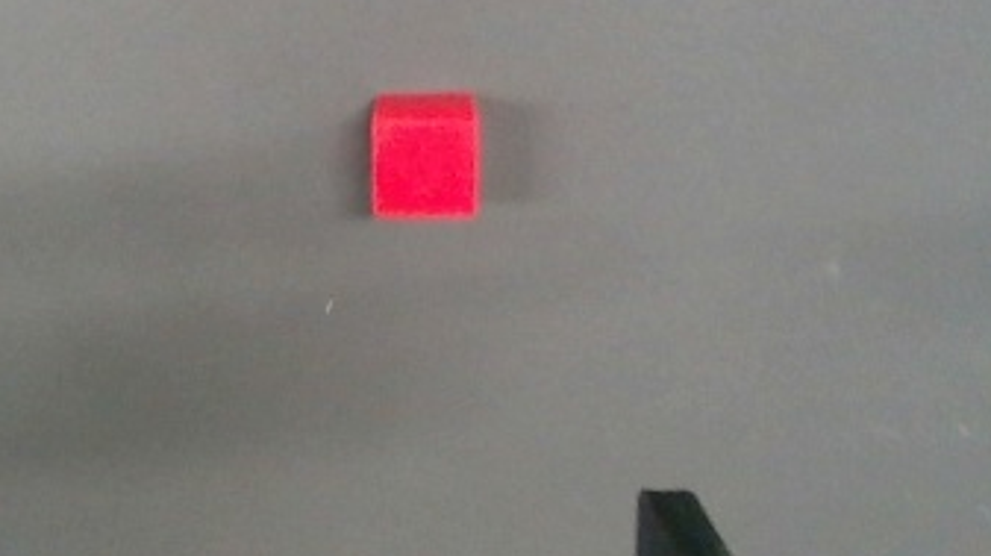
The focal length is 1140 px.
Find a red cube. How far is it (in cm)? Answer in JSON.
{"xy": [421, 127], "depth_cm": 38.5}
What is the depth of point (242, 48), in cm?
41.5
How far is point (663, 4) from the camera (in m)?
0.404
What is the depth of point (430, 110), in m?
0.397
